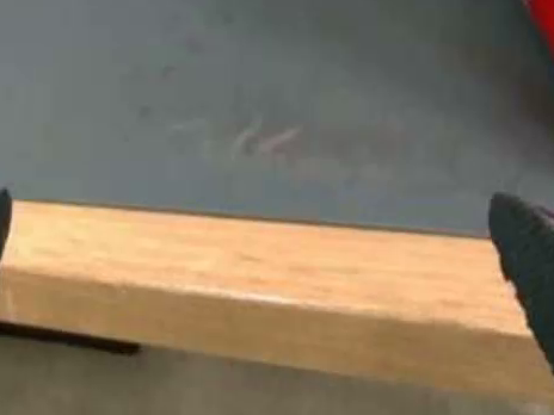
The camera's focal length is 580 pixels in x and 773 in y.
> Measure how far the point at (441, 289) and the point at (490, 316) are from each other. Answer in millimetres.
16 mm
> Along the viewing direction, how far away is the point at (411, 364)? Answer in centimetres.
19.7 cm
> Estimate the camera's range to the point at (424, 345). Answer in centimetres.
19.3 cm
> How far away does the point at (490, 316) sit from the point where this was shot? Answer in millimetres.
189 mm
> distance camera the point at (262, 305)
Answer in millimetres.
199 mm
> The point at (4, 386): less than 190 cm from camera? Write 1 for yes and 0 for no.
1
